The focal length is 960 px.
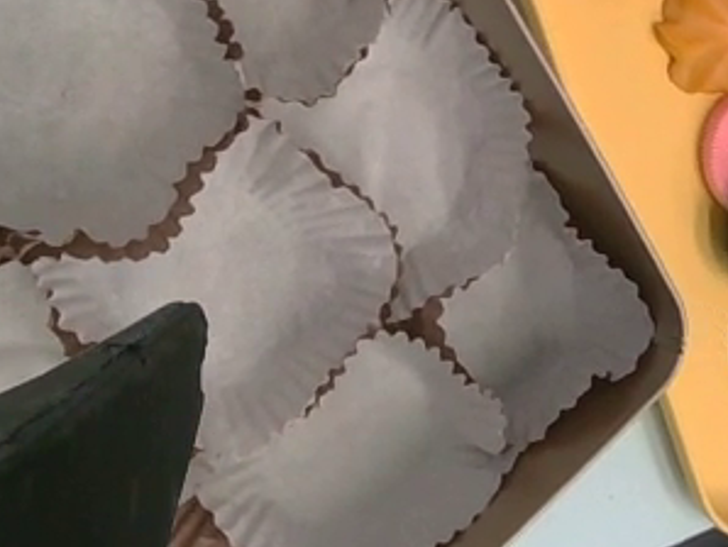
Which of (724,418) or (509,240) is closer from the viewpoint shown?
(509,240)

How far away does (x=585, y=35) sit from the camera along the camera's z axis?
0.297 m

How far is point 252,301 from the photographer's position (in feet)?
0.869

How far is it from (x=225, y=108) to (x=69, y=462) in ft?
0.498

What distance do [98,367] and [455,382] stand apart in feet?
0.528

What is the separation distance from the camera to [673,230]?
12.64 inches

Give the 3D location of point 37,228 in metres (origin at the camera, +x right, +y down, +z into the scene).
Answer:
(-0.075, -0.011, 0.231)

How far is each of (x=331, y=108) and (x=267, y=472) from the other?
0.340 feet

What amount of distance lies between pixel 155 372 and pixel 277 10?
0.151 metres

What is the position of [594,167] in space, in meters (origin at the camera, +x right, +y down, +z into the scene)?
(0.061, -0.028, 0.245)

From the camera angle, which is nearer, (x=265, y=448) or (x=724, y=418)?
(x=265, y=448)

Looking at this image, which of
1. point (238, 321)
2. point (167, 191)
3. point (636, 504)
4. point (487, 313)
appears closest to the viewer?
point (167, 191)

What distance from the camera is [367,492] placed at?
284 millimetres

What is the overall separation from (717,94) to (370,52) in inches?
5.43

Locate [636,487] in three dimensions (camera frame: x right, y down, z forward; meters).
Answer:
(0.097, 0.076, 0.337)

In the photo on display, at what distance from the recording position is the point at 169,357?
0.451ft

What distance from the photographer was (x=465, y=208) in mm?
276

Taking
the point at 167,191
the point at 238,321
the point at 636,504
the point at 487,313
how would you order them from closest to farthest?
1. the point at 167,191
2. the point at 238,321
3. the point at 487,313
4. the point at 636,504

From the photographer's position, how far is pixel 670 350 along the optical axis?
0.265 m

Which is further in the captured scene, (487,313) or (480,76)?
(487,313)

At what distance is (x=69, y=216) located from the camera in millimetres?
236

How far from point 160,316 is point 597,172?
0.143m

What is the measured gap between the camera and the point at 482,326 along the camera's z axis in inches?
11.21
